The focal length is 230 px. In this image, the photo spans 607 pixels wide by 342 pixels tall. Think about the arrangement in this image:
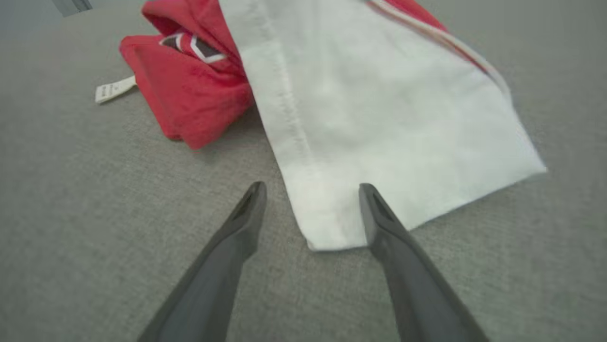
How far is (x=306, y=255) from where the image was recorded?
0.319ft

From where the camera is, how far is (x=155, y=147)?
14.7 cm

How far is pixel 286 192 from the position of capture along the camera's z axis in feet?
0.38

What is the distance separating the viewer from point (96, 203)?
123mm

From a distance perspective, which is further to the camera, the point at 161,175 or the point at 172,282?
the point at 161,175

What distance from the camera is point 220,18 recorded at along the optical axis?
0.362ft

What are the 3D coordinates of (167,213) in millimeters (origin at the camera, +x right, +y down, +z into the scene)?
(-67, 23, 114)

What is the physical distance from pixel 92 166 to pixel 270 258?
13.2 cm

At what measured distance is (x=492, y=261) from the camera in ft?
0.30

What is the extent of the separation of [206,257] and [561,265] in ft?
0.45

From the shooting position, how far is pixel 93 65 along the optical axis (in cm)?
24.4

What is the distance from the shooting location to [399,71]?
10.3 cm

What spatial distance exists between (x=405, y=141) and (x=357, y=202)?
3.6 cm

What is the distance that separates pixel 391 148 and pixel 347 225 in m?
0.04

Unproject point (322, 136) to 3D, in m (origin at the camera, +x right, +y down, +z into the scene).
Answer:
(0.009, -0.015, 0.109)

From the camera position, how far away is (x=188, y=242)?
0.10 meters

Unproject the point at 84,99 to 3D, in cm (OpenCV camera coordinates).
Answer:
(-19.1, -6.0, 19.8)

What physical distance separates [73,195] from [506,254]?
0.22 m

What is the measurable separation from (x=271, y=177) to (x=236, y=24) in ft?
0.23

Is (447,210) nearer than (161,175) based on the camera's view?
Yes
